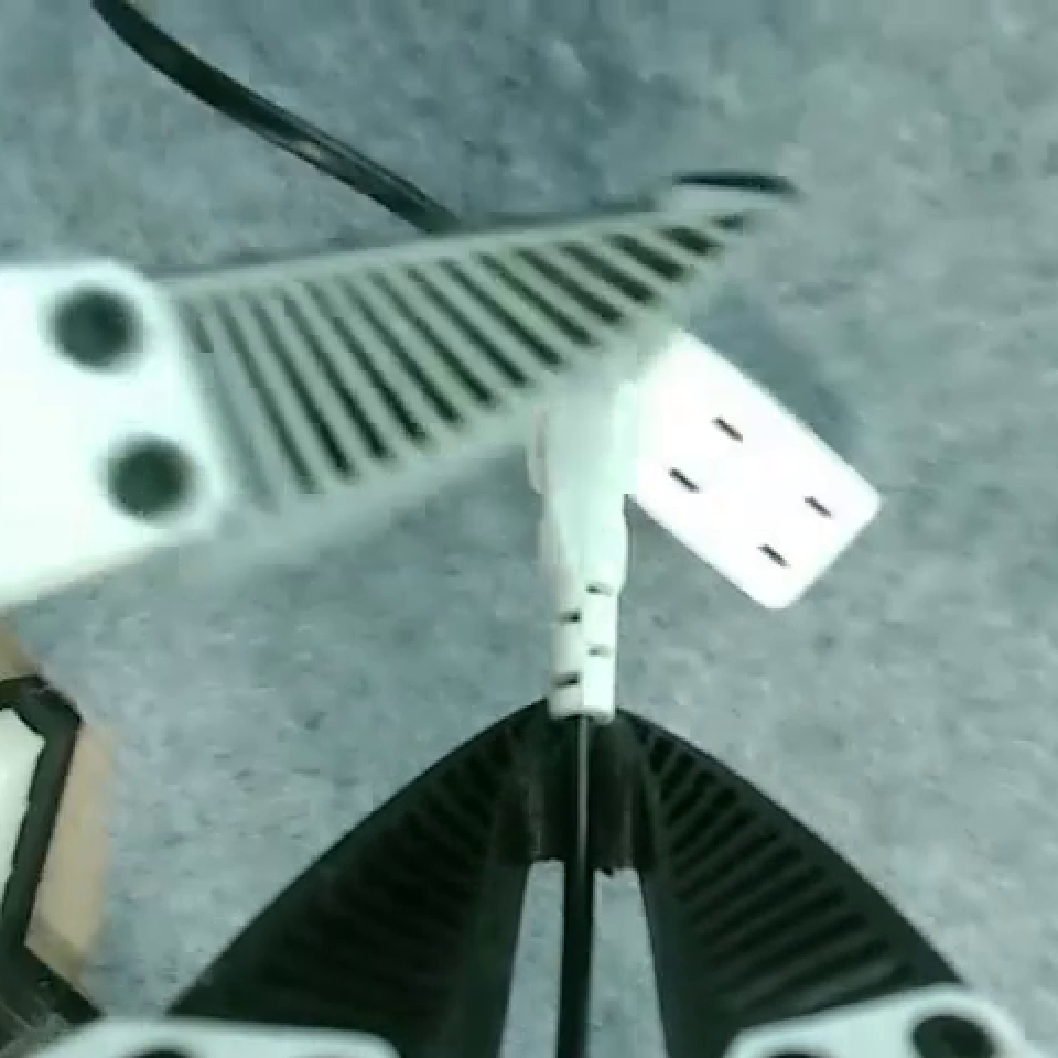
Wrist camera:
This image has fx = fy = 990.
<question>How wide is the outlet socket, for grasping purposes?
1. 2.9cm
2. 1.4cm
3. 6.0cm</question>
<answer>1</answer>
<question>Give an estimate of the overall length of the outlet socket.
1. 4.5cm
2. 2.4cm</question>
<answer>1</answer>
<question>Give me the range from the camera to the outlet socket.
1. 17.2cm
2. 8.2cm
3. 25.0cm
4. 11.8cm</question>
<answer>1</answer>
